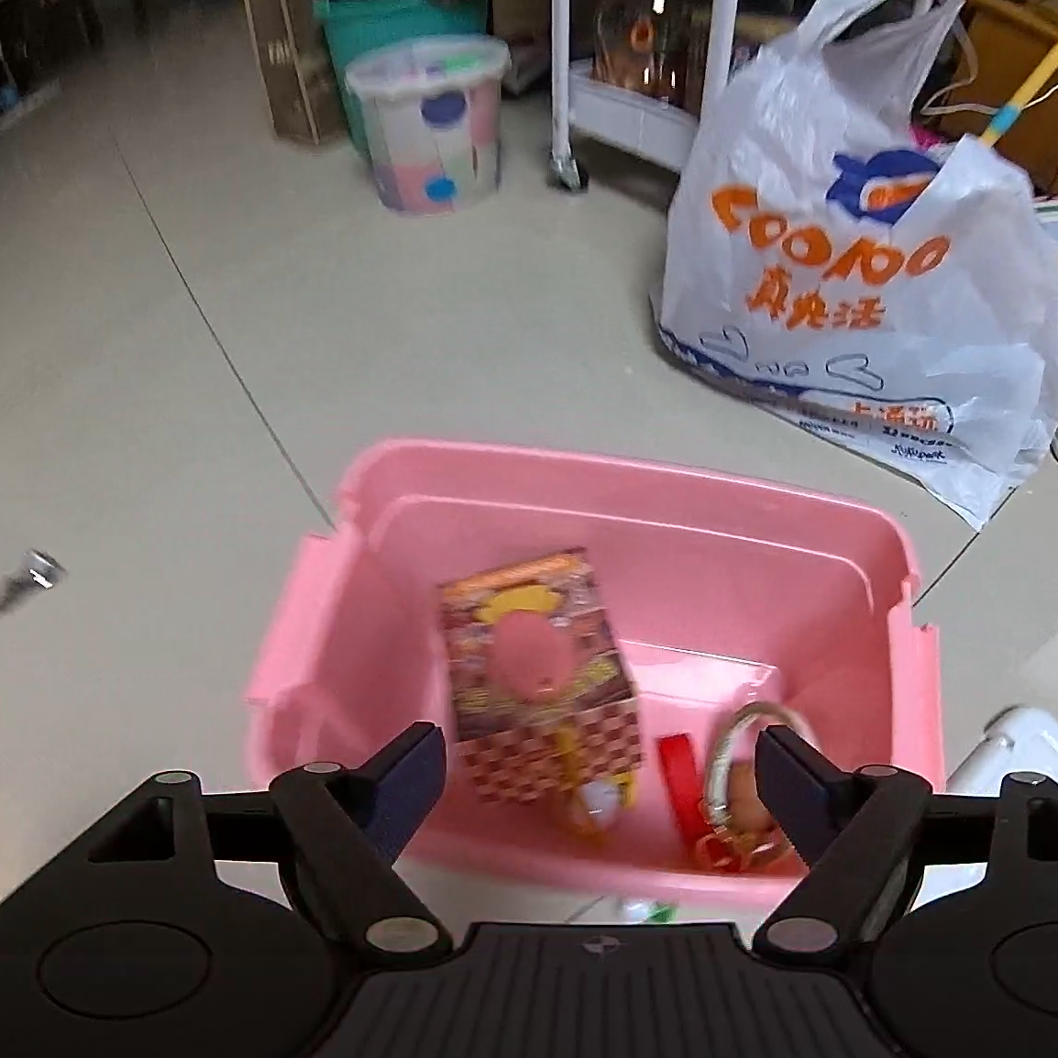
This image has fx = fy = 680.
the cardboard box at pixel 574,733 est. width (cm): 8
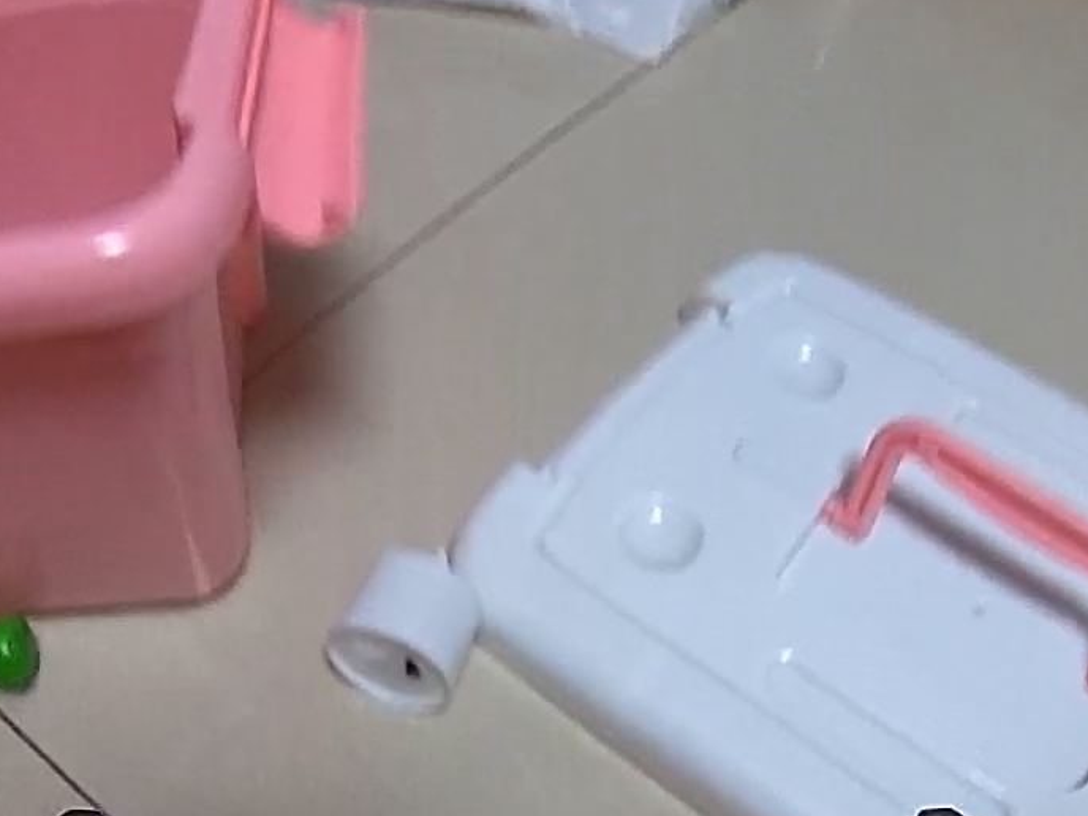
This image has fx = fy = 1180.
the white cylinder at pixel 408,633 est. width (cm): 3
